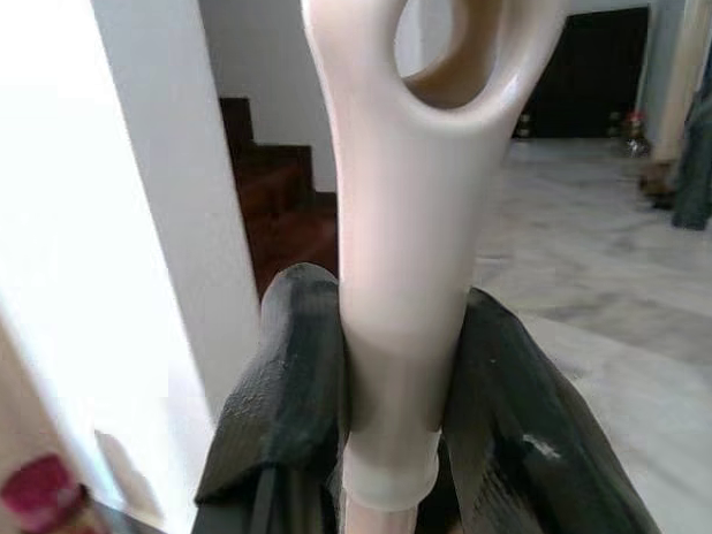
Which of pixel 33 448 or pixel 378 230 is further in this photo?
pixel 33 448

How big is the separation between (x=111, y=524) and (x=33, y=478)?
23.2 cm

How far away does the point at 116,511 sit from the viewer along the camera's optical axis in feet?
3.02

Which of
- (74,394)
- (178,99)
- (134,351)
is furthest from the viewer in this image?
(74,394)

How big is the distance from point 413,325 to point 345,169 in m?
0.03

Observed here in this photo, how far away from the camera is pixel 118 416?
75.8cm

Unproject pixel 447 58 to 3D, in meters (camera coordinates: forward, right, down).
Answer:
(0.069, 0.014, -0.031)

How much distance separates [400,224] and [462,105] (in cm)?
2.1

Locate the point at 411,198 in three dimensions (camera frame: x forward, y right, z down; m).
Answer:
(0.061, 0.007, -0.009)

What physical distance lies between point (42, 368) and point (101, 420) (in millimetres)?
141

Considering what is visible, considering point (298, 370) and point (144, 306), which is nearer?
point (298, 370)

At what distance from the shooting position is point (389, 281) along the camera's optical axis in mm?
66

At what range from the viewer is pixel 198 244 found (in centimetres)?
56.7

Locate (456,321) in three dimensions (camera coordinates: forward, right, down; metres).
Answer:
(0.074, 0.016, 0.009)

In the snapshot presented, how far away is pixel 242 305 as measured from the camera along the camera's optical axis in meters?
0.66

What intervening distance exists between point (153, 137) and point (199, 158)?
69mm

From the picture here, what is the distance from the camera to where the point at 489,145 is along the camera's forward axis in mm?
60

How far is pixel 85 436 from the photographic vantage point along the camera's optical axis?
0.84m

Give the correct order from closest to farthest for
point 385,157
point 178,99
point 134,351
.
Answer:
point 385,157 < point 178,99 < point 134,351

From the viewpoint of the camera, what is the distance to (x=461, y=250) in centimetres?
6.6

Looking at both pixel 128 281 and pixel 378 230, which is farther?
pixel 128 281

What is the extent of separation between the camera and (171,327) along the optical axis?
55.6cm
